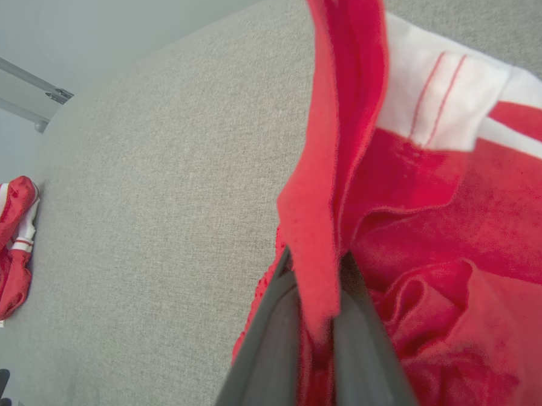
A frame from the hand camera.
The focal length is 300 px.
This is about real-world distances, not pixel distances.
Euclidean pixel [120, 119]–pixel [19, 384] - 370 millimetres
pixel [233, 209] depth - 231 millimetres
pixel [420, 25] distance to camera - 188 millimetres
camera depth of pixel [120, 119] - 391 millimetres
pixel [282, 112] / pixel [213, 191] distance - 84 millimetres
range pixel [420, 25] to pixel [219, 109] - 174 millimetres
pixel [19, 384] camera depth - 404 millimetres
